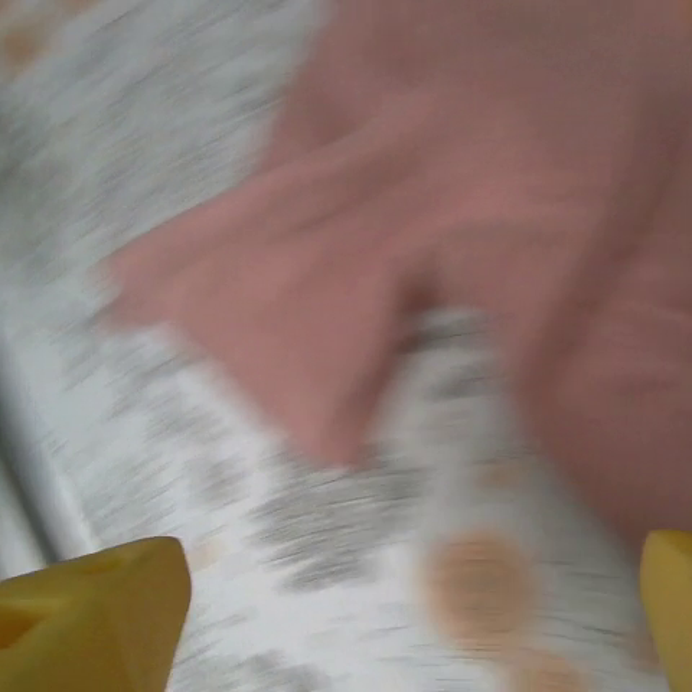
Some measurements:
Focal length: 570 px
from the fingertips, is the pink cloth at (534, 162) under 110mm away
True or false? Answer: false
